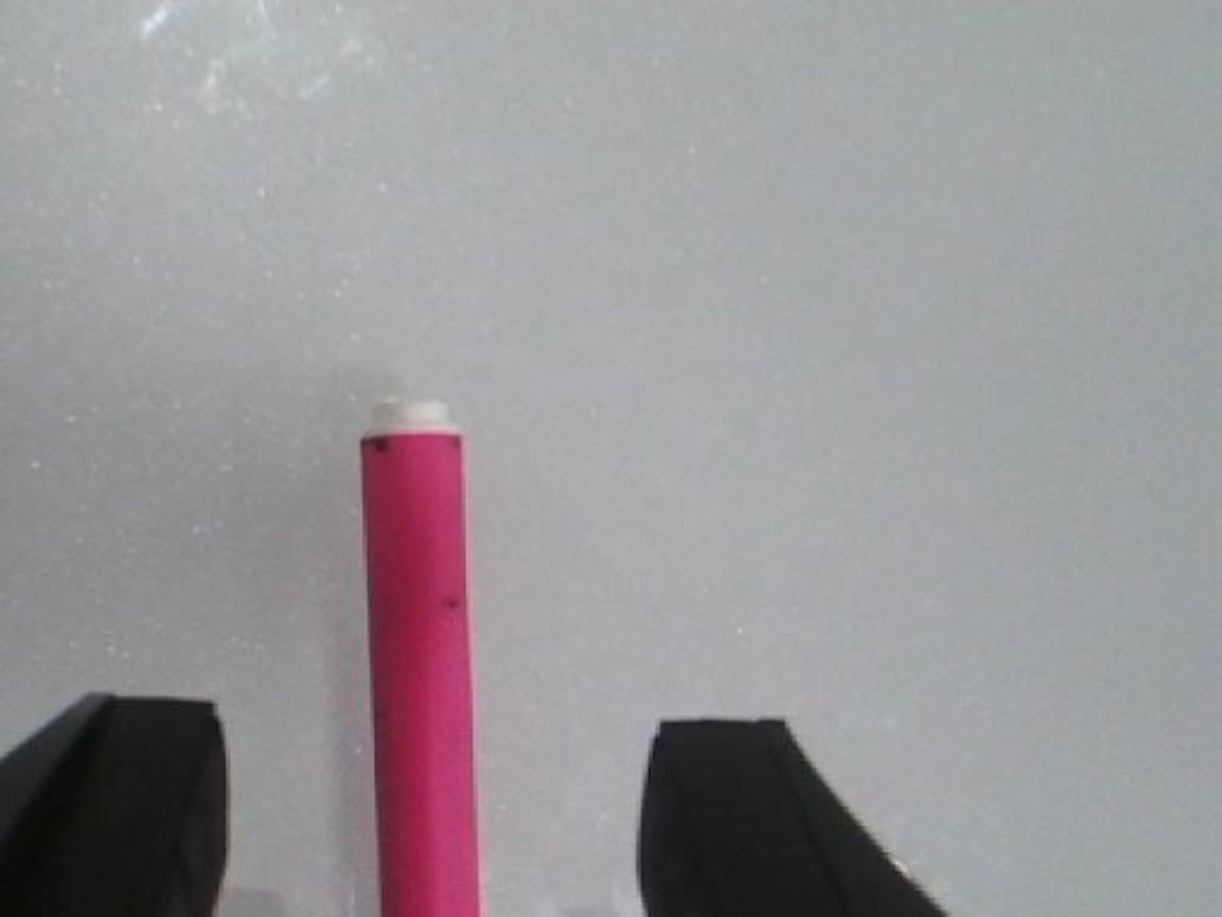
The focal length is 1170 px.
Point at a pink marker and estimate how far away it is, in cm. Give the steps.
Location: (414, 450)
Edges: (379, 779), (472, 775)
Span in the image = √((472 − 379)² + (779 − 775)²) = 93 px
Physical span ≈ 1.4 cm
Distance = focal length × physical span ÷ span in the image = 1170 × 1.4 ÷ 93 = 17.6 cm
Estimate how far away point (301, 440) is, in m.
0.185
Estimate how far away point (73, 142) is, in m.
0.182
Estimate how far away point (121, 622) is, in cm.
18.2
